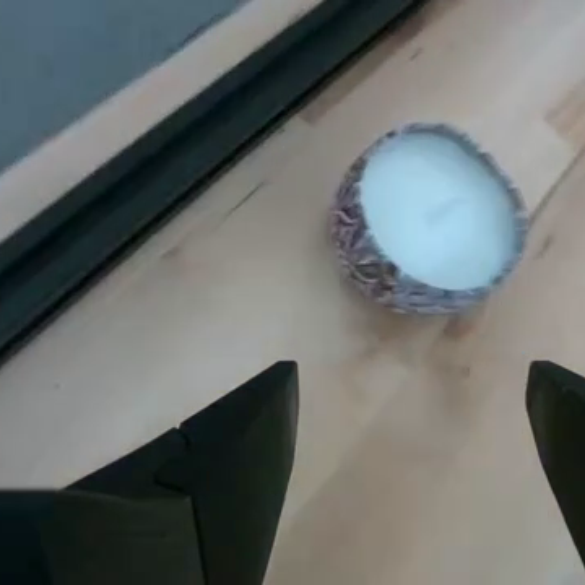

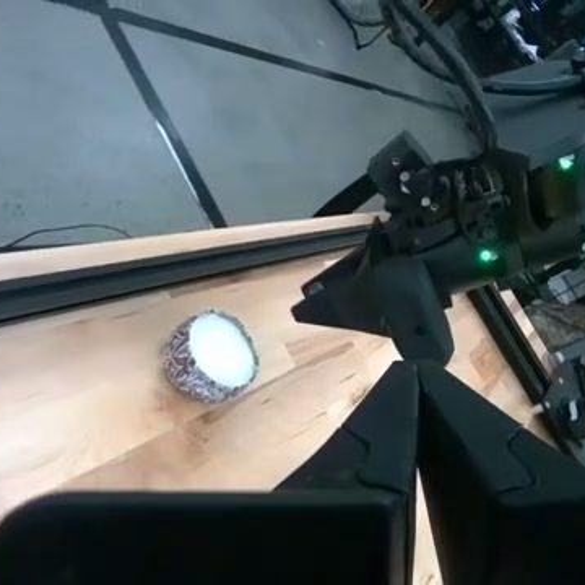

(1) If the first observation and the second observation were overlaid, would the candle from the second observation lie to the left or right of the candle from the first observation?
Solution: left
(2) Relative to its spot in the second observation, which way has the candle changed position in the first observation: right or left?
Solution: right
